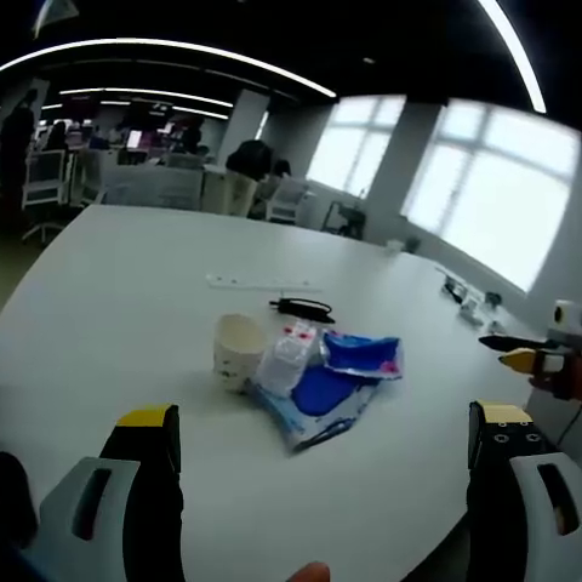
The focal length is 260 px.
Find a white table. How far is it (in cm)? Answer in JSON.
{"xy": [123, 291], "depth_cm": 37.8}
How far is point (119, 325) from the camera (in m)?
0.31
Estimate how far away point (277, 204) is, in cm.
292.7
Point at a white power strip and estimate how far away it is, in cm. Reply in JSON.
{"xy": [249, 283], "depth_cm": 57.6}
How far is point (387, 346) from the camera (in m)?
0.42
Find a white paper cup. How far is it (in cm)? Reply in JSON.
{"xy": [238, 348], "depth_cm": 27.3}
